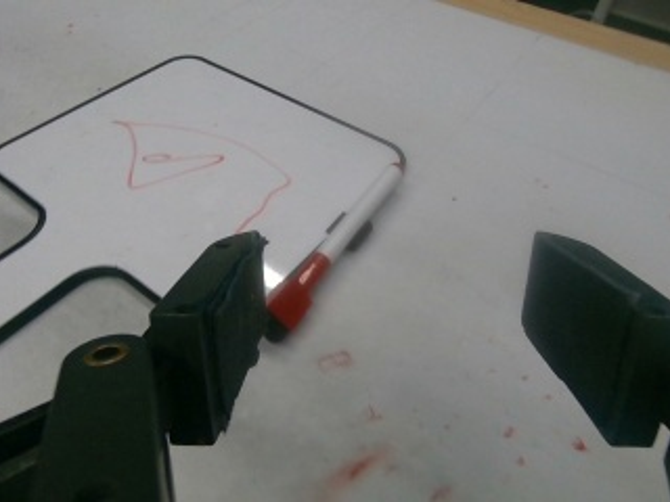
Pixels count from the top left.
Query: Give me the range from the camera to the spot at pixel (451, 157). (Unit: inches)
Result: About 10.9 inches
Query: What's farther from the viewpoint: the spot at pixel (453, 224) or the spot at pixel (189, 113)?
Result: The spot at pixel (189, 113)
Query: Is it the case that the spot at pixel (229, 74) is closer to the camera than the spot at pixel (243, 243)? Yes or no?
Result: No
Query: I'd like the distance from the camera to the spot at pixel (256, 258). (Unit: inches)
Result: About 3.8 inches
Query: I want to know how far the spot at pixel (36, 178) is from the camera. (Unit: inches)
Result: About 10.3 inches
Query: From the spot at pixel (451, 157), how far is the spot at pixel (243, 243) (inches)?
Result: About 8.3 inches
